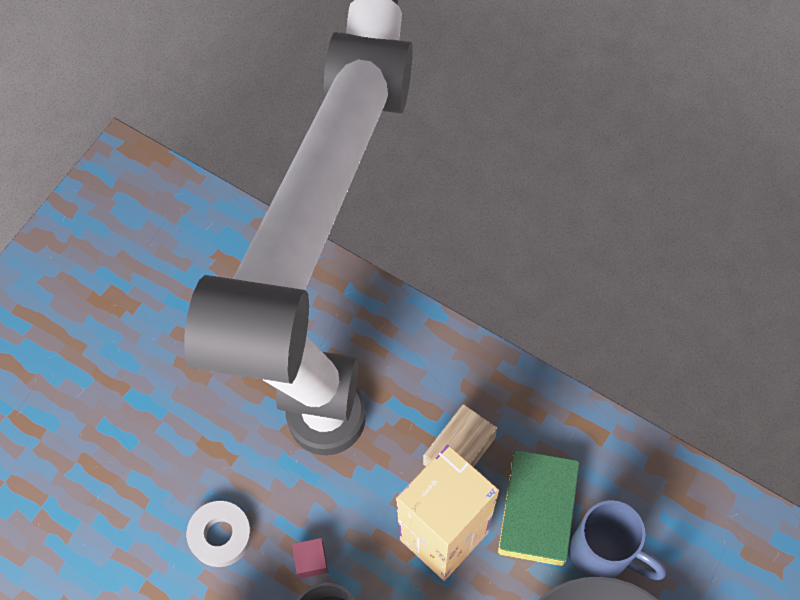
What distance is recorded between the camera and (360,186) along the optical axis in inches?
98.90

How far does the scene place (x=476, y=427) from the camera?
4.202 feet

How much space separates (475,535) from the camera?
1.196 meters

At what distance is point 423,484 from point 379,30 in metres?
0.436

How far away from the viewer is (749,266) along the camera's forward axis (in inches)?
95.25

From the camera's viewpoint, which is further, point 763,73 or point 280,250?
point 763,73

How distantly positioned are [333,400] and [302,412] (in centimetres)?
4.2

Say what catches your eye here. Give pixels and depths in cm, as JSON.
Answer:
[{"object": "box", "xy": [446, 511], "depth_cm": 108.4}, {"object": "mug", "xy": [612, 542], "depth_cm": 126.7}]

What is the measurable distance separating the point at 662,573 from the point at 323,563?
358mm

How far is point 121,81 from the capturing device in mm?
2631

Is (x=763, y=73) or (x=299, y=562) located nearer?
(x=299, y=562)

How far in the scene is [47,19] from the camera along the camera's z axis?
8.868 feet

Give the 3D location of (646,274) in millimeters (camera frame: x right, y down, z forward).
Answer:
(520, -54, 2416)

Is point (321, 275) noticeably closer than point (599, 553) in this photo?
No

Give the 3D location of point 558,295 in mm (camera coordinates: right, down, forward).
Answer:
(332, -9, 2401)

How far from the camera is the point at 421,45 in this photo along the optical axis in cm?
265.4

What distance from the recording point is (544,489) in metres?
1.264

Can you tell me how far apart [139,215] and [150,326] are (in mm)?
153
